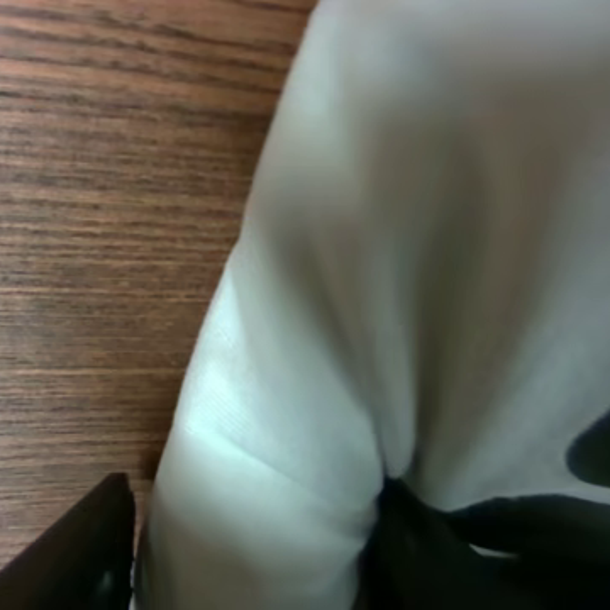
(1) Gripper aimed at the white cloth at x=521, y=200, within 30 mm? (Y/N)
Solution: N.
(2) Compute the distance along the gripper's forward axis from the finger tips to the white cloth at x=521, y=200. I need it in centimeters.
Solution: 2.1 cm.
